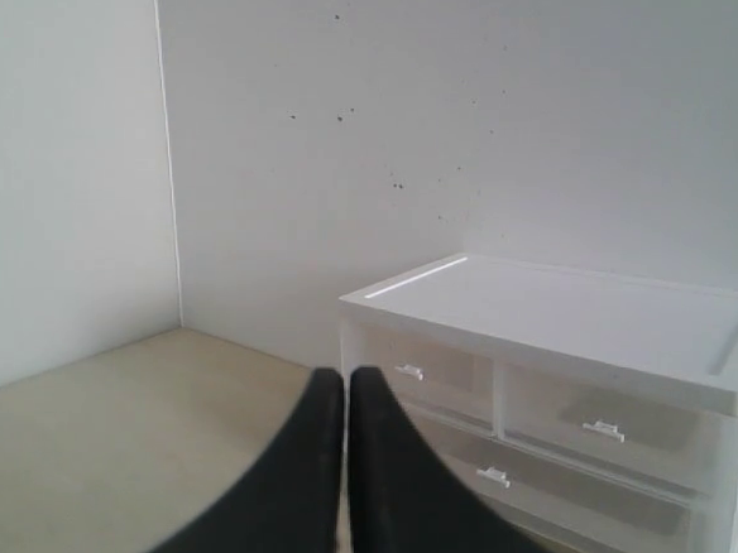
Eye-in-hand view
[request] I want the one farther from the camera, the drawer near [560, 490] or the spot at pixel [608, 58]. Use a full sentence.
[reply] Depth comparison of the drawer near [560, 490] and the spot at pixel [608, 58]: the farther is the spot at pixel [608, 58].
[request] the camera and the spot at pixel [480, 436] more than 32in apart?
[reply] no
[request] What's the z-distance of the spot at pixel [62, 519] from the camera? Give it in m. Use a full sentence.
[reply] In this image, the depth of the spot at pixel [62, 519] is roughly 0.615m.
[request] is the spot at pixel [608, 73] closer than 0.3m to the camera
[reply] no
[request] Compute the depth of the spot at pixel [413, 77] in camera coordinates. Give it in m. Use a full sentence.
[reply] The spot at pixel [413, 77] is at a depth of 0.759m.
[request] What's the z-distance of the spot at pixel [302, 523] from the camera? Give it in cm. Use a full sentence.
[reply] The spot at pixel [302, 523] lies at roughly 6.9cm from the camera.
